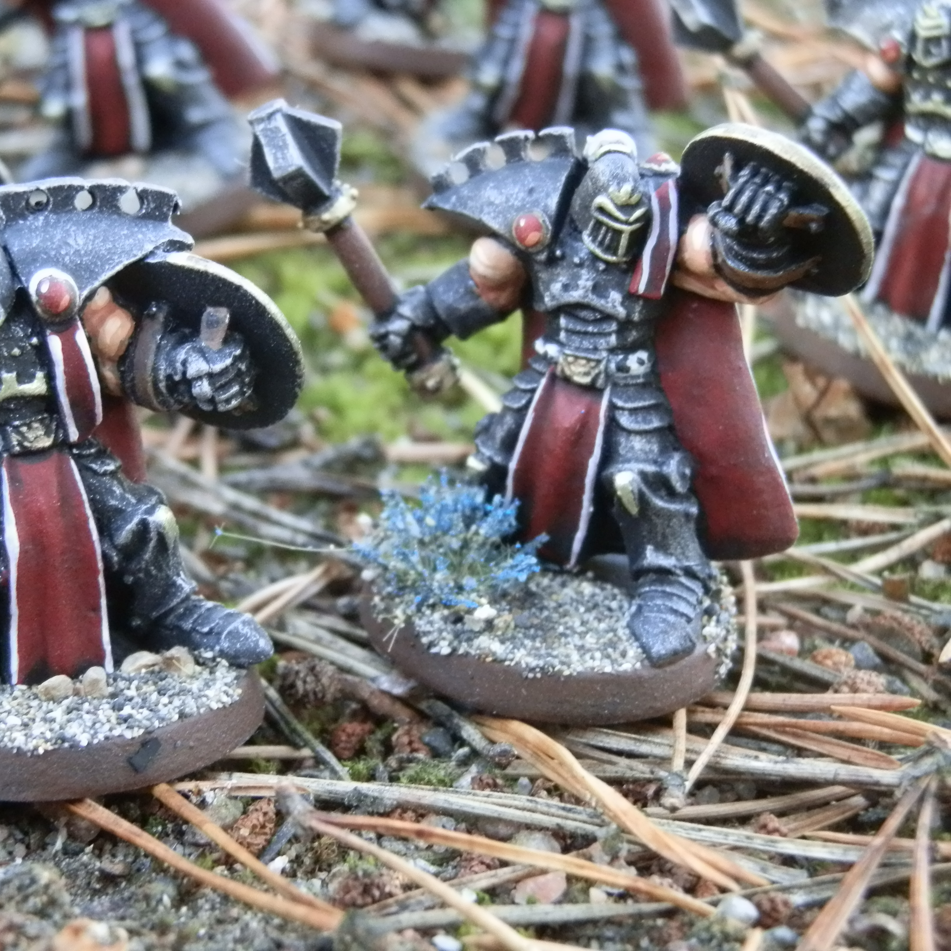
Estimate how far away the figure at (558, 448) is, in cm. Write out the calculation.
Endpoints: (259, 190), (852, 194)
Physical size: about 4.0 cm
Apparent size = sqrt((852 - 259)^2 + (194 - 190)^2) = 593 px
Focal length: about 2230 px
Distance = focal length * physical size / apparent size = 2230 * 4.0 / 593 = 15.0 cm
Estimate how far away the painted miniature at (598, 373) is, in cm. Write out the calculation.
Endpoints: (252, 181), (843, 181)
Physical size: about 3.9 cm
Apparent size = 843 - 252 = 591 px
Distance = focal length * physical size / apparent size = 2230 * 3.9 / 591 = 14.7 cm
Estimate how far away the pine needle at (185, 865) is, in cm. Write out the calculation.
Endpoints: (67, 807), (336, 927)
Physical size: about 1.7 cm
Apparent size = sqrt((336 - 67)^2 + (927 - 807)^2) = 295 px
Distance = focal length * physical size / apparent size = 2230 * 1.7 / 295 = 12.9 cm
